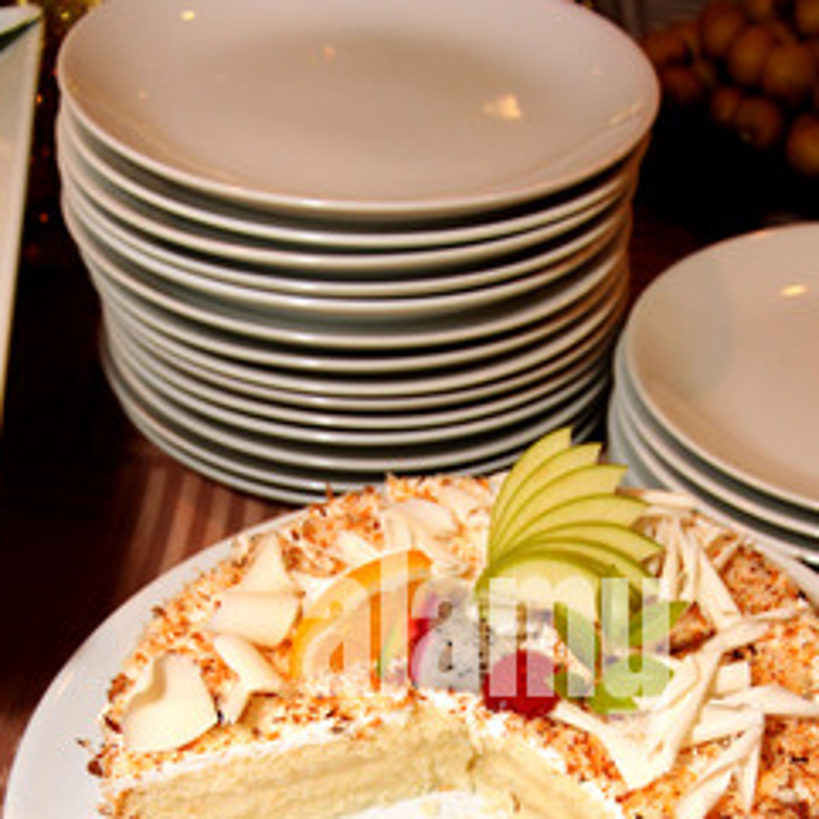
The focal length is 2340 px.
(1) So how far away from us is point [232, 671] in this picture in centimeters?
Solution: 78.7
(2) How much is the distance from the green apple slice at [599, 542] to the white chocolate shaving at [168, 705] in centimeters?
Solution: 15.5
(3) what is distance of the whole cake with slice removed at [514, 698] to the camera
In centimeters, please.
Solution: 79.4
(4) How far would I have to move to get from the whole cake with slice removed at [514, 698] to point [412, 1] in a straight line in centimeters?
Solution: 32.5
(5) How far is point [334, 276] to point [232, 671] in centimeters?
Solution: 15.1
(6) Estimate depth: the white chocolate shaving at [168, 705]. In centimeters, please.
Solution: 77.4
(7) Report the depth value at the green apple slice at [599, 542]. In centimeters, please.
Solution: 79.4
